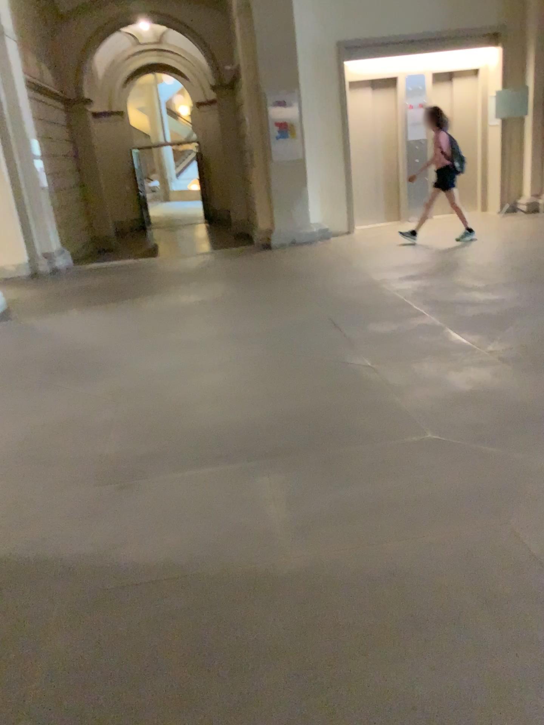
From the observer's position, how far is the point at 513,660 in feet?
5.31

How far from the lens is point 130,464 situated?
2.90 m

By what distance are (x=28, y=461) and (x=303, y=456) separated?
4.57ft

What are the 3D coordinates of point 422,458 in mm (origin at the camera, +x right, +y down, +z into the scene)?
(671, 462, 2662)

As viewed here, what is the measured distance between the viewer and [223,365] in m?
4.13

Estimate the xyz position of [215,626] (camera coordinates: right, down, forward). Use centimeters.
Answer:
(-17, 84, 185)

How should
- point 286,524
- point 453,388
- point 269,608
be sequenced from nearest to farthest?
1. point 269,608
2. point 286,524
3. point 453,388

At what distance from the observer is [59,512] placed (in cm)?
255

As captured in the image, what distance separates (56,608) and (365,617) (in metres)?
1.02

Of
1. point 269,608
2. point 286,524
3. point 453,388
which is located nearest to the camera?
point 269,608

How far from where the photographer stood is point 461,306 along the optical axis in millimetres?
4852

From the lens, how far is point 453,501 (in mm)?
2326

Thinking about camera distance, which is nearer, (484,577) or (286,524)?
(484,577)

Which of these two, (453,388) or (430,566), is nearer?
(430,566)

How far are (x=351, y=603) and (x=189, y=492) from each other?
0.96m

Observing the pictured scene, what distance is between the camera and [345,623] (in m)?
1.81

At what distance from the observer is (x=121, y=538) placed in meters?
2.33

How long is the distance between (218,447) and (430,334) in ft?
6.54

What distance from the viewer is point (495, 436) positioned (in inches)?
110

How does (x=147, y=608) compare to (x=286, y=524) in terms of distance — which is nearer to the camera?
(x=147, y=608)

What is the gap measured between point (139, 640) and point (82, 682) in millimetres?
195

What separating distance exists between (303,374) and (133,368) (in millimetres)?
1259

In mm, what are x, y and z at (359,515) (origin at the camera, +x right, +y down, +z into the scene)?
(343, 621, 2316)
